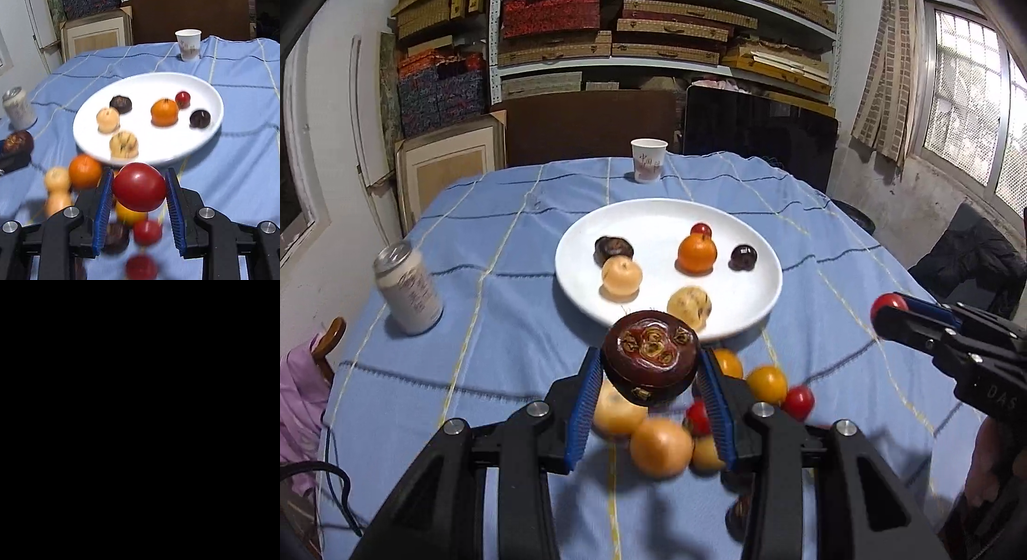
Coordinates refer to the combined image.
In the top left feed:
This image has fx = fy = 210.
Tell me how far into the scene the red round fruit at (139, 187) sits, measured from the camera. 0.106 m
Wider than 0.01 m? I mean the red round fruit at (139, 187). Yes
